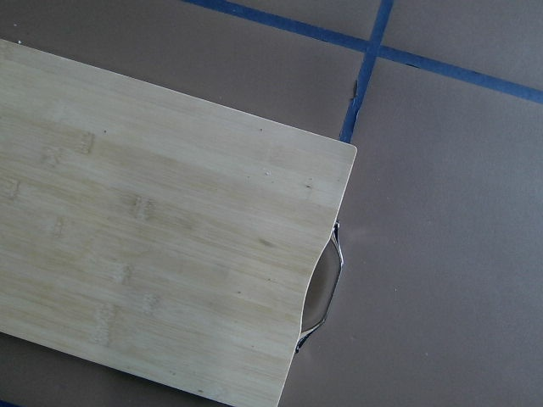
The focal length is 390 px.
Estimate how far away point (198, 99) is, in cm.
33.3
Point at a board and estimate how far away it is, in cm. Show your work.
Location: (168, 215)
Endpoints: (97, 361), (179, 93)
Apparent size = √((179 - 97)² + (361 - 93)²) = 280 px
Real size ≈ 24.1 cm
Depth = focal length × real size / apparent size = 390 × 24.1 / 280 = 33.6 cm
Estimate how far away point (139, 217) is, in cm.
33.4
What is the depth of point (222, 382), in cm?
33.5
